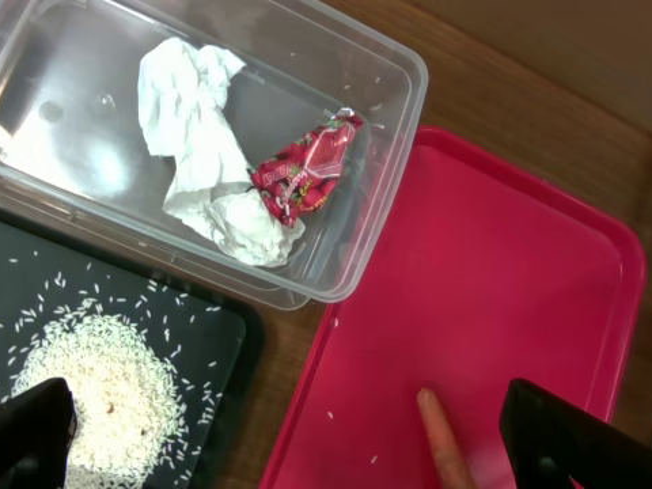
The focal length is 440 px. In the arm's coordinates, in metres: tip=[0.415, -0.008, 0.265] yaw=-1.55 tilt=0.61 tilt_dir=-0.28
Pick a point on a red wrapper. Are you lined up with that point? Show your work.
Red wrapper: at (295, 178)
Going straight down, the gripper lands at: (220, 327)
Gap right in the image ≈ 0.054 m
Gap up in the image ≈ 0.120 m
Image right, in the arm's axes = (cos(yaw), sin(yaw)) = (cos(-1.55), sin(-1.55)) = (0.021, -1.000)
Image up, in the arm's axes = (-sin(yaw), cos(yaw)) = (1.000, 0.021)
Move = gap right * image right + gap up * image up = 0.054 * (0.021, -1.000) + 0.120 * (1.000, 0.021) = (0.121, -0.051) m
Target = tip + move = (0.415, -0.008) + (0.121, -0.051) = (0.536, -0.059) m
Distance to move = sqrt(0.121^2 + (-0.051)^2) = 0.131 m
Lined up (within 0.02 m)? 0.131 >= 0.02, so no
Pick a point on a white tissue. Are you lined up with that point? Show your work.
White tissue: at (186, 75)
Going straight down, the gripper lands at: (220, 327)
Gap right in the image ≈ -0.034 m
Gap up in the image ≈ 0.191 m
Image right, in the arm's axes = (cos(yaw), sin(yaw)) = (cos(-1.55), sin(-1.55)) = (0.021, -1.000)
Image up, in the arm's axes = (-sin(yaw), cos(yaw)) = (1.000, 0.021)
Move = gap right * image right + gap up * image up = -0.034 * (0.021, -1.000) + 0.191 * (1.000, 0.021) = (0.190, 0.038) m
Target = tip + move = (0.415, -0.008) + (0.190, 0.038) = (0.605, 0.030) m
Distance to move = sqrt(0.190^2 + 0.038^2) = 0.194 m
Lined up (within 0.02 m)? 0.194 >= 0.02, so no
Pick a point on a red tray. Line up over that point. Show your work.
Red tray: at (495, 299)
Going straight down, the gripper lands at: (220, 327)
Gap right in the image ≈ 0.256 m
Gap up in the image ≈ 0.026 m
Image right, in the arm's axes = (cos(yaw), sin(yaw)) = (cos(-1.55), sin(-1.55)) = (0.021, -1.000)
Image up, in the arm's axes = (-sin(yaw), cos(yaw)) = (1.000, 0.021)
Move = gap right * image right + gap up * image up = 0.256 * (0.021, -1.000) + 0.026 * (1.000, 0.021) = (0.031, -0.255) m
Target = tip + move = (0.415, -0.008) + (0.031, -0.255) = (0.446, -0.263) m
Distance to move = sqrt(0.031^2 + (-0.255)^2) = 0.257 m
Lined up before the move (within 0.02 m)? 0.257 >= 0.02, so no
